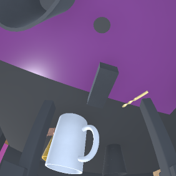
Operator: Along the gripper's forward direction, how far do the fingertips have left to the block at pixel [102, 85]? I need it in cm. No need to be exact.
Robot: 4
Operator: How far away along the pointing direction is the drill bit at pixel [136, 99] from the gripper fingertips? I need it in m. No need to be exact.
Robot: 0.05
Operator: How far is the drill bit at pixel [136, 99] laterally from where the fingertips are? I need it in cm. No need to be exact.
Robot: 7 right
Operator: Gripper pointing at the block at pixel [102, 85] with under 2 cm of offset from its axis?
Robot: Yes.
